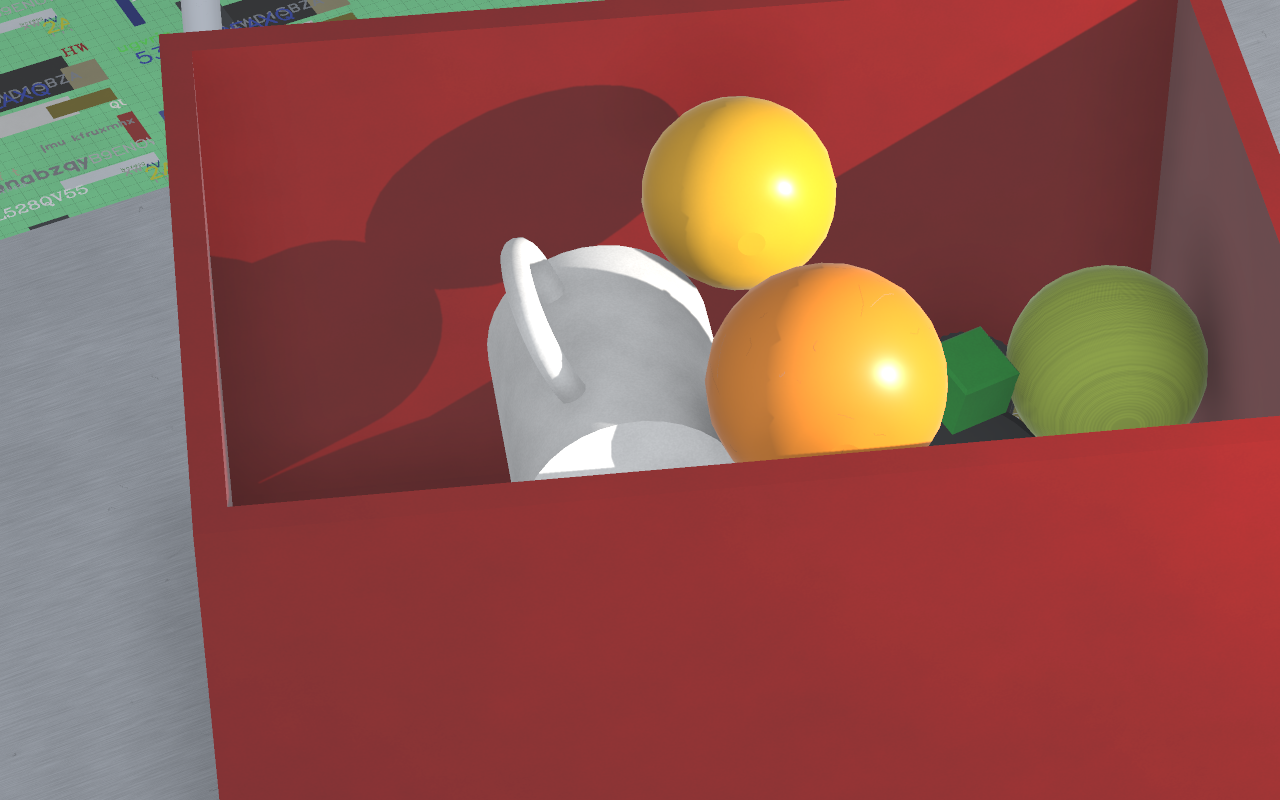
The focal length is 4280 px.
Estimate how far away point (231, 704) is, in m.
1.386
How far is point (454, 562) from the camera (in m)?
1.356
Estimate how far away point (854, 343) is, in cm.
139.3
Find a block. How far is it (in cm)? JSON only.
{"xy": [976, 380], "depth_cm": 153.3}
